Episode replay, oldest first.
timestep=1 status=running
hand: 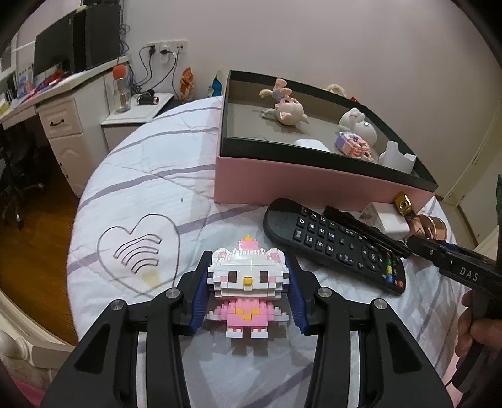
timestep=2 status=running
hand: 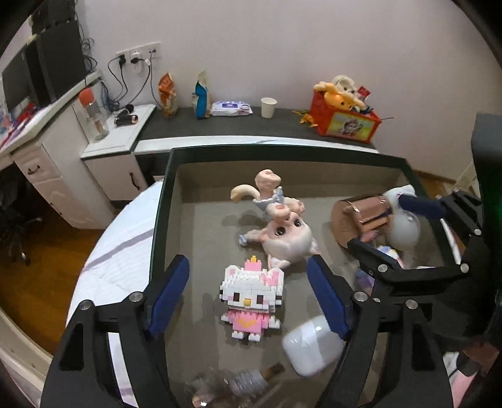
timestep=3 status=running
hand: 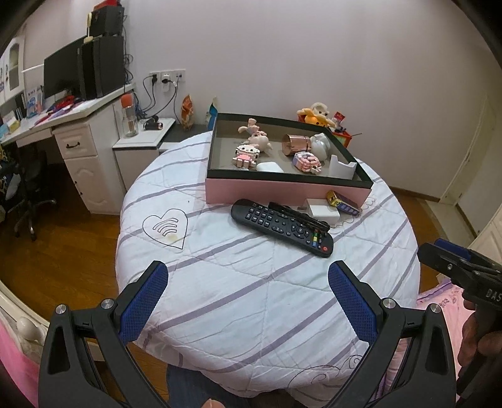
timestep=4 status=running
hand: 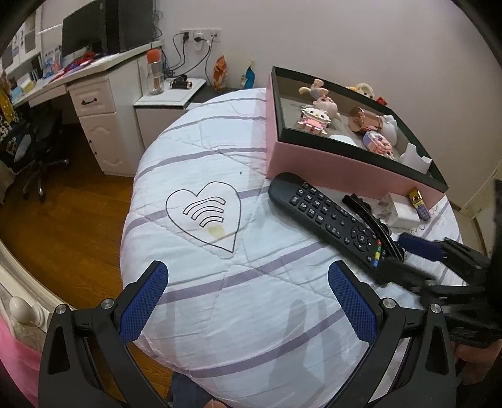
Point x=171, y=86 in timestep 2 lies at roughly 0.738 m from the camera.
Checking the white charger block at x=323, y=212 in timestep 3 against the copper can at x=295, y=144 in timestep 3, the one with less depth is the white charger block.
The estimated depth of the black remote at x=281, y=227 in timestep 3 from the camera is 0.257 m.
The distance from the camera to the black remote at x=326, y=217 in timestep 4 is 0.158 m.
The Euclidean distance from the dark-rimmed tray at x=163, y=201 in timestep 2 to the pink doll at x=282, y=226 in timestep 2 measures 0.090 m.
